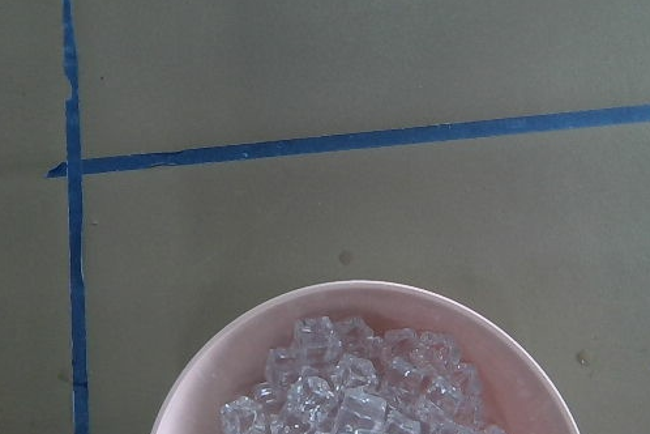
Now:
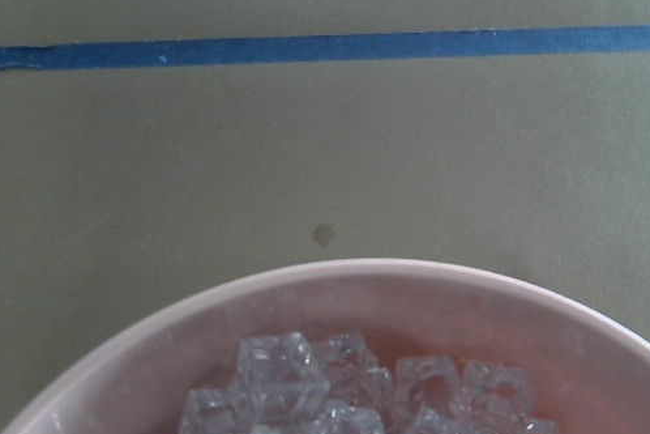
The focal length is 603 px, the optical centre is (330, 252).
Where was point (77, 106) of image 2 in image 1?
[197, 186]
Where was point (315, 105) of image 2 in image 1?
[338, 178]
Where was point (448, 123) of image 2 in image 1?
[421, 185]
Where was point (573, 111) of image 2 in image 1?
[501, 173]
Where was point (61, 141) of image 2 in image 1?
[189, 208]
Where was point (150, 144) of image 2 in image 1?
[241, 207]
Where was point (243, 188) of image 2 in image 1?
[296, 231]
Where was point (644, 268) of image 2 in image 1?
[549, 272]
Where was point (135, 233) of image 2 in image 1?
[234, 260]
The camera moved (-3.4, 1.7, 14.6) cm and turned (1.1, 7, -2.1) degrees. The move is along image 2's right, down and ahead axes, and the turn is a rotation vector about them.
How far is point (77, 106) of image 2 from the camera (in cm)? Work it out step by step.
Match in image 1: (197, 186)
Lens distortion: small
With the camera's turn undone = (197, 186) rotated by (-1.1, -7, 2.1) degrees = (120, 189)
Parallax in y = 189 − 106 = 83 px
Pixels from centre = 189 − 252 = -63 px
Depth = (focal length × move down − pixels from centre × move ahead) / parallax = (603 × 1.7 − (-63) × 14.6) / 83 = (1025.1 − (-919.8)) / 83 = 1944.9 / 83 = 23.4 cm
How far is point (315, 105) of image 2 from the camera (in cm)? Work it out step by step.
Match in image 1: (338, 178)
Lens distortion: small
With the camera's turn undone = (338, 178) rotated by (-1.1, -7, 2.1) degrees = (267, 188)
Parallax in y = 188 − 105 = 83 px
Pixels from centre = 188 − 252 = -64 px
Depth = (focal length × move down − pixels from centre × move ahead) / parallax = (603 × 1.7 − (-64) × 14.6) / 83 = (1025.1 − (-934.4)) / 83 = 1959.5 / 83 = 23.6 cm
